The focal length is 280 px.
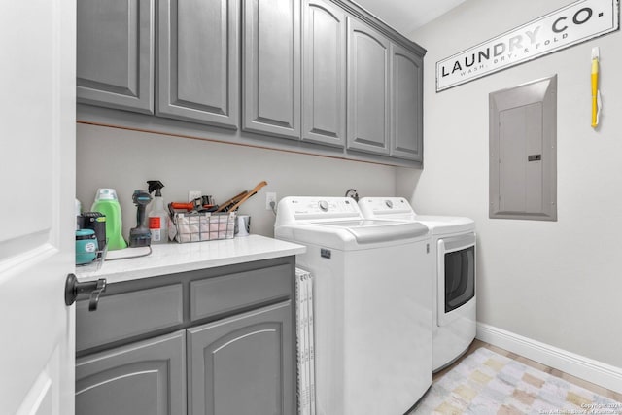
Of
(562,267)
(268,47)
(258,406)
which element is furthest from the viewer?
(562,267)

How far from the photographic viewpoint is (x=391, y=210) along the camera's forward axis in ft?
7.70

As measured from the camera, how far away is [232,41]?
4.69ft

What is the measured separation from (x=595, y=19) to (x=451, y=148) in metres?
1.07

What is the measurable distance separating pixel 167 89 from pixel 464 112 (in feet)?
7.22

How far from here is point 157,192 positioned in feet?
4.79

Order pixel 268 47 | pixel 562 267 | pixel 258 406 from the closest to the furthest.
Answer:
pixel 258 406 < pixel 268 47 < pixel 562 267

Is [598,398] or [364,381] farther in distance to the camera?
[598,398]

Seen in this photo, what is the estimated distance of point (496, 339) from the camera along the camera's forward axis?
2119 mm

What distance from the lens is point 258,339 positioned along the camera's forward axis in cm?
118

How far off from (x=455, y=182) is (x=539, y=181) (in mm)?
576

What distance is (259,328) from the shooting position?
1.19 meters

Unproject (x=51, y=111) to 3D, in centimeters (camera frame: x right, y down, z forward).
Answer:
(-44, -16, 48)

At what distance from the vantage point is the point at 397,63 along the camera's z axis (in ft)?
7.55

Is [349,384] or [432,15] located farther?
[432,15]

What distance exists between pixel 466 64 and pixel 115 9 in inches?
94.1

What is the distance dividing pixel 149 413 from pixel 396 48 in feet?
8.93

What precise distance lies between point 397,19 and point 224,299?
2721 millimetres

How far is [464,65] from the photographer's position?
2287 millimetres

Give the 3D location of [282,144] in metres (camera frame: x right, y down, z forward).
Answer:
(-0.17, -0.38, 1.66)

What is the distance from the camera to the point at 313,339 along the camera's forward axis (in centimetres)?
136

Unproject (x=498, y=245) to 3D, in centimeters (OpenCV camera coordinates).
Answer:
(144, 29, 213)
